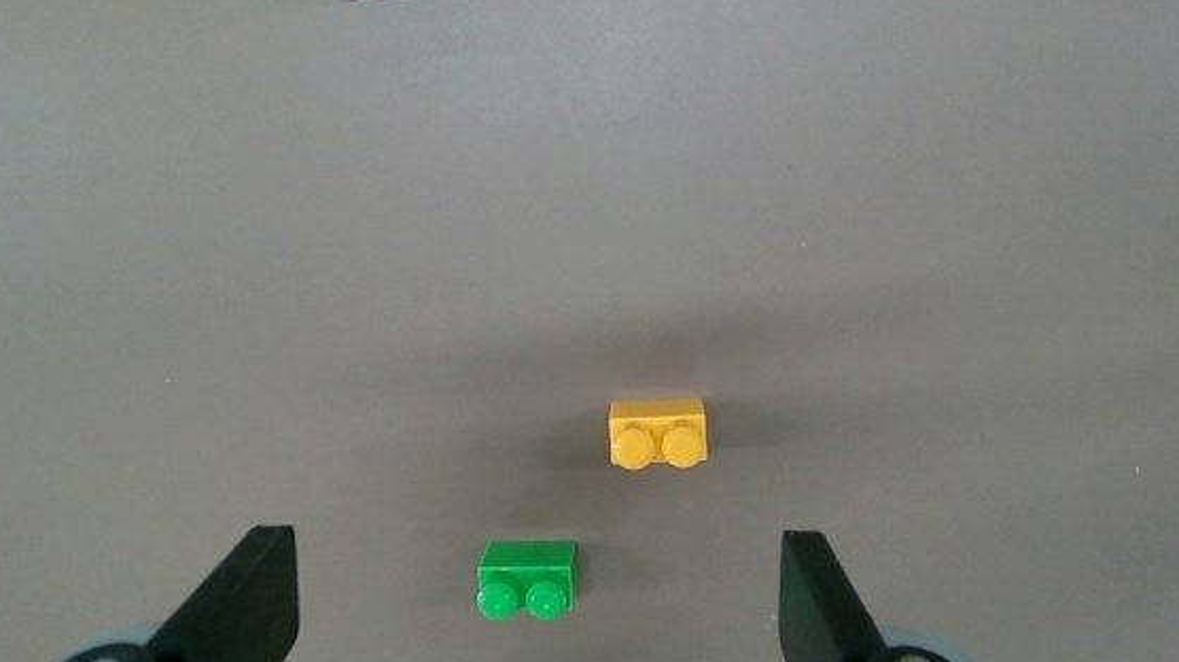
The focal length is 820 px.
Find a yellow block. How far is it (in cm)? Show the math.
Pixel: (652, 429)
Endpoints: (611, 437), (704, 432)
Size in the image = √((704 − 611)² + (437 − 432)²) = 93 px
Real size ≈ 6.0 cm
Depth = focal length × real size / size in the image = 820 × 6.0 / 93 = 52.9 cm
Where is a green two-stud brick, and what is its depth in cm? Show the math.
Pixel: (524, 573)
Endpoints: (480, 580), (575, 580)
Size in the image = 575 − 480 = 95 px
Real size ≈ 6.3 cm
Depth = focal length × real size / size in the image = 820 × 6.3 / 95 = 54.4 cm
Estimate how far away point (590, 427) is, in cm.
57.4
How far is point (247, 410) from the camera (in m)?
0.584
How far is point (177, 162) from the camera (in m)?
0.562
